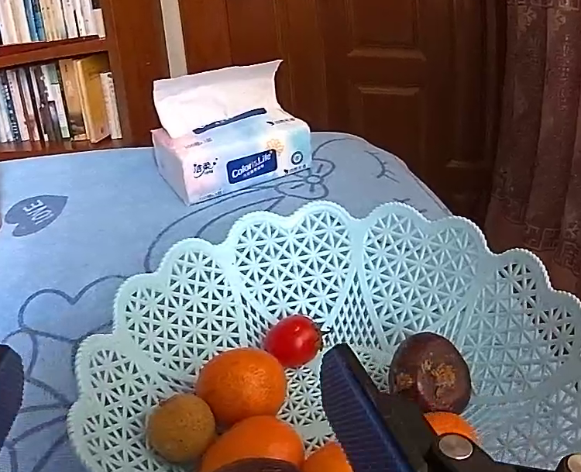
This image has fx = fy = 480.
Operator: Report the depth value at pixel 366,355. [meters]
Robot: Estimated at 0.244 meters.
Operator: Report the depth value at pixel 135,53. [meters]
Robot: Estimated at 0.998 meters.
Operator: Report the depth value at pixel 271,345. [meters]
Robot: Estimated at 0.229 meters.
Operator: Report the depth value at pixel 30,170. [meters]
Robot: Estimated at 0.476 meters.
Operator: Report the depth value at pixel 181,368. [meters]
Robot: Estimated at 0.216 meters.
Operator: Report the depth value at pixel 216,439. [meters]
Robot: Estimated at 0.173 meters.
